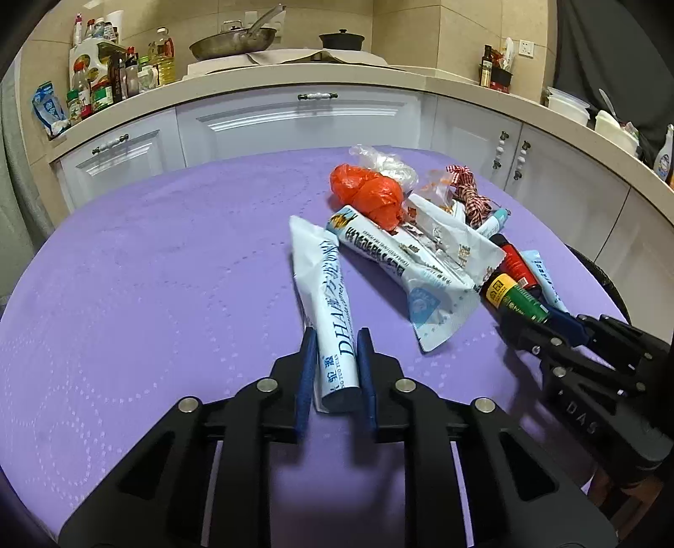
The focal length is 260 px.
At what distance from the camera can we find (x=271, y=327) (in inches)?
5.97

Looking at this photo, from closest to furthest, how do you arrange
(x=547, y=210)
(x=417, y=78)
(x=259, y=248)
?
(x=259, y=248) → (x=547, y=210) → (x=417, y=78)

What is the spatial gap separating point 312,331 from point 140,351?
0.396 ft

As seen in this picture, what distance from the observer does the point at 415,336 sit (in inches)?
5.92

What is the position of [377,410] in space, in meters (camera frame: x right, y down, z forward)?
(0.012, 0.042, 0.071)

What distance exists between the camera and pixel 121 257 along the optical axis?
196mm

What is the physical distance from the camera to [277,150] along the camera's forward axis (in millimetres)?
685

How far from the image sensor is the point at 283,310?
0.16m

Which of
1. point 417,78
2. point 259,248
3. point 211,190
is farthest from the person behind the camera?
point 417,78

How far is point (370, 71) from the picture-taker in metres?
0.61

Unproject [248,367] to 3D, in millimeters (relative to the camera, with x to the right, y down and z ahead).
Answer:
(-50, 52, 131)

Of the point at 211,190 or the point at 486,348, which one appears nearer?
the point at 486,348

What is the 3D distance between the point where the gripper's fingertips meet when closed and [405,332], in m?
0.05

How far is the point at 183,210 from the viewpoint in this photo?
0.26 meters

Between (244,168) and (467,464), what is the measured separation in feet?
1.32

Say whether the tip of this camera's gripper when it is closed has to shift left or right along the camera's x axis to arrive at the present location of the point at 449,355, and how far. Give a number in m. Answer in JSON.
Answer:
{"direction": "right", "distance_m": 0.067}

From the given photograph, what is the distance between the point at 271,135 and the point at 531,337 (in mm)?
743

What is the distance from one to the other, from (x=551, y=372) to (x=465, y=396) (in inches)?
2.01

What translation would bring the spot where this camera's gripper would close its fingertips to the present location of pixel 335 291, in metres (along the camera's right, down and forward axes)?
(-0.001, -0.025, 0.007)

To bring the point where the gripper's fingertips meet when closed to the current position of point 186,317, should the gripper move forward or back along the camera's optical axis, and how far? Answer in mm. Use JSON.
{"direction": "forward", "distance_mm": 22}

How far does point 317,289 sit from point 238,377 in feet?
0.22

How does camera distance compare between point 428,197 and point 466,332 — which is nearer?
point 466,332

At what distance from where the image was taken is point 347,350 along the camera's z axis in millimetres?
111

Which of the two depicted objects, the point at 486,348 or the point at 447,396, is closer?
the point at 447,396

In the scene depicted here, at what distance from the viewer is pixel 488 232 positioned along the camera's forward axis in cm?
21.4

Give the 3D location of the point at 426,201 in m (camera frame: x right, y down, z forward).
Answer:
(0.073, -0.059, 0.201)

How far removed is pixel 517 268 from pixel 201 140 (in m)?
0.73
